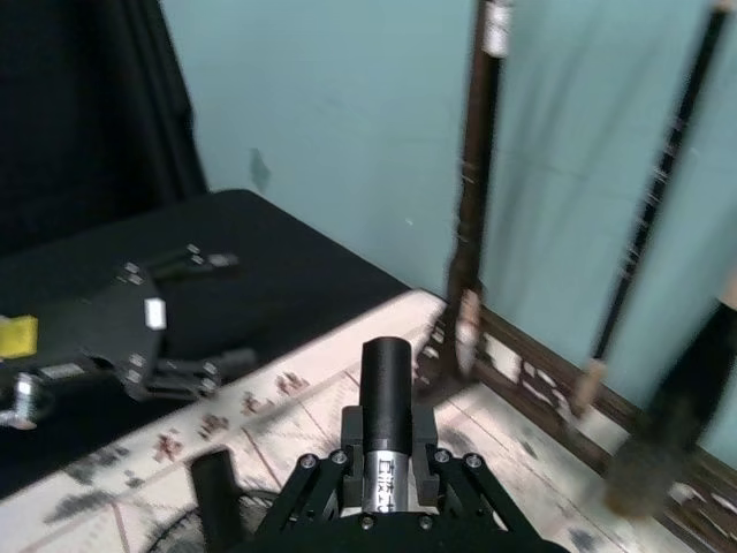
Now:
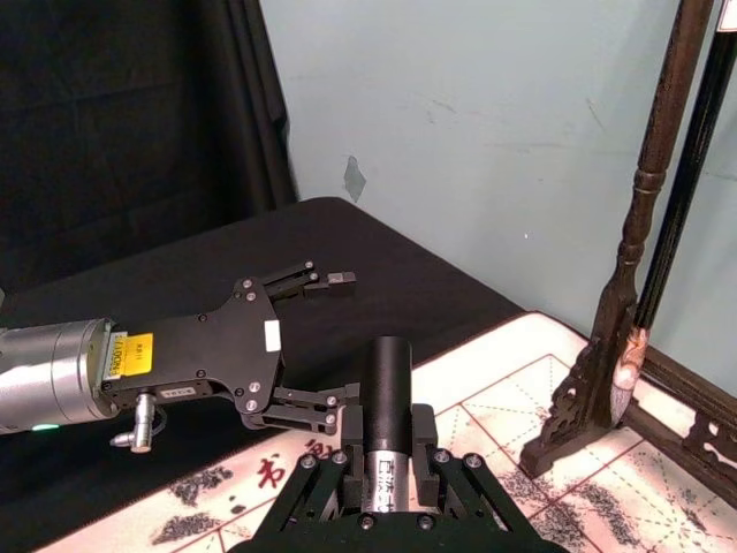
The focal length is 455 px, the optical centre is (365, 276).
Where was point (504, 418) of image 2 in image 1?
hidden
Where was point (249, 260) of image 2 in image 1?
[153, 250]
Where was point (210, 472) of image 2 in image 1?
[105, 452]
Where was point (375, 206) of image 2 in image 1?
[281, 197]
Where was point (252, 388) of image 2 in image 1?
[132, 360]
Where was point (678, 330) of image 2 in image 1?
[526, 297]
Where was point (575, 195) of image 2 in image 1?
[443, 183]
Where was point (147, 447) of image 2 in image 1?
[33, 424]
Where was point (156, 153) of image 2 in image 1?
[50, 143]
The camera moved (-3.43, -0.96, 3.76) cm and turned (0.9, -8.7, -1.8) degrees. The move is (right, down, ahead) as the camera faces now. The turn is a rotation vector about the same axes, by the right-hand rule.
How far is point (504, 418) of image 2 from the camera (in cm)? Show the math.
Same point in image 1: hidden, so can't triangulate
Depth ≈ 35.0 cm
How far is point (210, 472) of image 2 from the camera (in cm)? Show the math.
Same point in image 1: (105, 452)
Lens distortion: small
Without the rotation = (105, 452) rotated by (-0.9, 8.7, 1.8) degrees = (184, 441)
Shift in y = 441 - 472 = -31 px
Pixels from centre = 441 - 276 = 165 px
Depth = (focal length × move down - pixels from centre × move ahead) / shift = (455 × (-0.96) - 165 × 3.76) / (-31) = (-436.8 - 620.4) / (-31) = -1057.2 / (-31) = 34.1 cm
